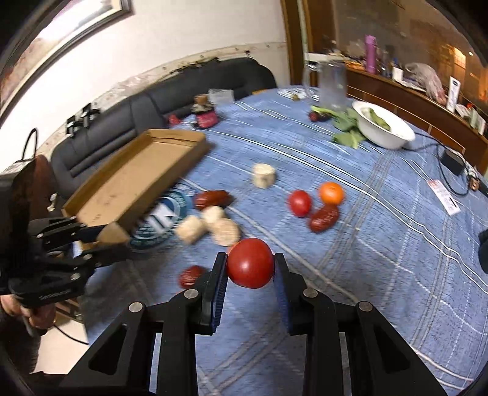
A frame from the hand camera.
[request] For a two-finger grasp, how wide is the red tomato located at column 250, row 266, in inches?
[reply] Roughly 1.1 inches.
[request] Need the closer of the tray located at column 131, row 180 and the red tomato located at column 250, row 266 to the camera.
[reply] The red tomato.
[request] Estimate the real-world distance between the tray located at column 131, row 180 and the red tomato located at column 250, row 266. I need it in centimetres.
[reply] Roughly 34.5 centimetres.
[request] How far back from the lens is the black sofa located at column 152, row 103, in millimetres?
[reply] Roughly 958 millimetres.
